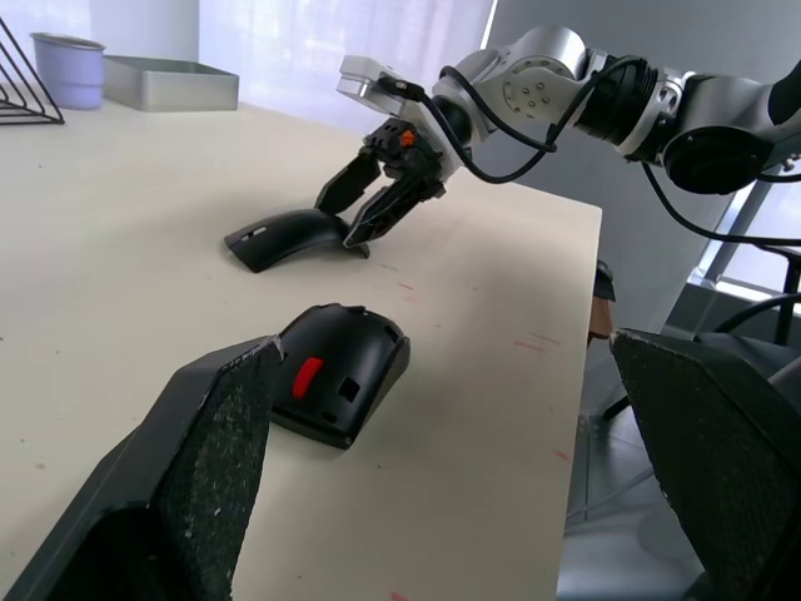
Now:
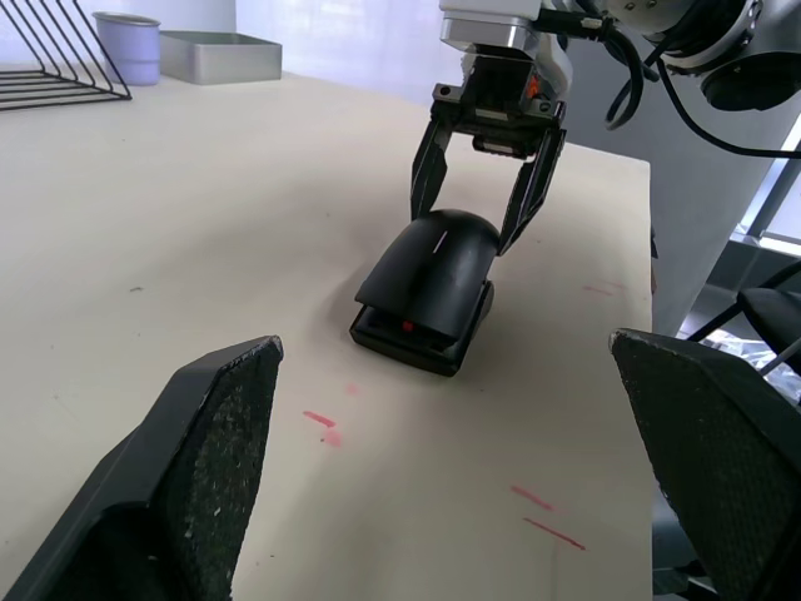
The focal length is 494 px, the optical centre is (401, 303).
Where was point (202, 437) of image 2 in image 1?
on the gripper
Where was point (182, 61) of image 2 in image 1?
[129, 87]
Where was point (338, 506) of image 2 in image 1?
out of view
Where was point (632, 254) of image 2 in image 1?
[571, 306]
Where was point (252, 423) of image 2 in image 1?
on the gripper
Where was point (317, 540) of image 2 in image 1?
out of view
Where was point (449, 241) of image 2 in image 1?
moved
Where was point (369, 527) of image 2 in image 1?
out of view
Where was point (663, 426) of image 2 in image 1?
on the gripper
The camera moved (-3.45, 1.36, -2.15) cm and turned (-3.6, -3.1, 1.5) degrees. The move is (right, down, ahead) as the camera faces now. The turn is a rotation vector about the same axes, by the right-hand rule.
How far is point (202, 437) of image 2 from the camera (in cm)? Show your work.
Match in image 1: it moves with the camera, so can't triangulate
Depth by eye ~ 6.5 cm
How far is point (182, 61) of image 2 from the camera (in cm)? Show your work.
Match in image 1: (129, 87)
Lens distortion: small
With the camera's turn undone = (129, 87) rotated by (3.6, 3.1, -1.5) degrees = (150, 63)
Parallax in x = 150 - 182 = -32 px
Pixels from centre = 150 - 401 = -251 px
Depth = (focal length * move right - pixels from centre * move ahead) / parallax = (494 * (-3.45) - (-251) * (-2.15)) / (-32) = (-1704.3 - 539.65) / (-32) = -2243.95 / (-32) = 70.1 cm
